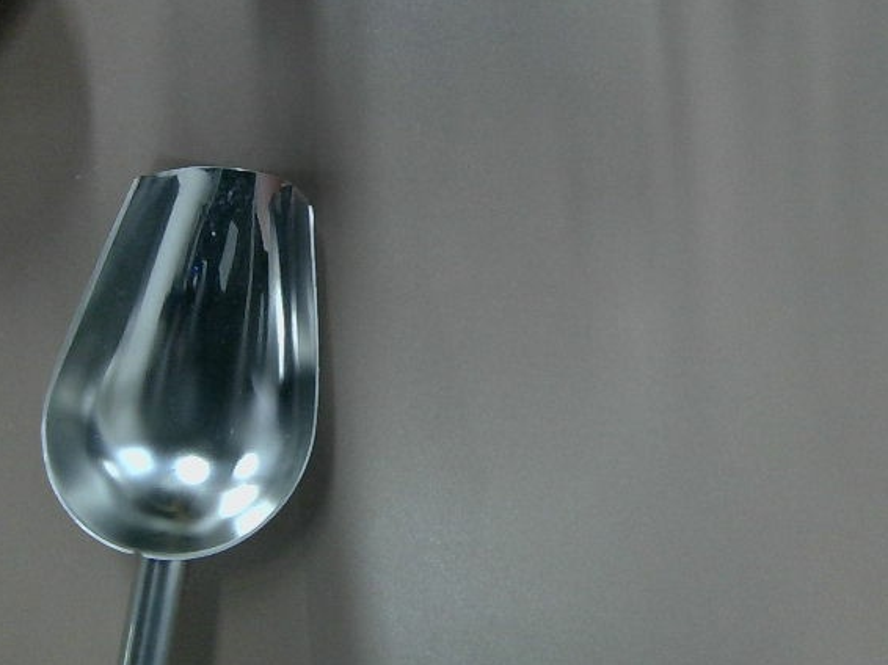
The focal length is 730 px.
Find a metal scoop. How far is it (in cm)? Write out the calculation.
Pixel: (179, 425)
Endpoints: (55, 372), (307, 460)
Size in pixels = √((307 − 55)² + (460 − 372)²) = 267 px
Physical size ≈ 9.7 cm
Depth = focal length × physical size / size in pixels = 730 × 9.7 / 267 = 26.5 cm
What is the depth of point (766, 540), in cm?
30.6
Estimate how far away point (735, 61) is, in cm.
29.9
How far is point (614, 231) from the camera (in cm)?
30.0
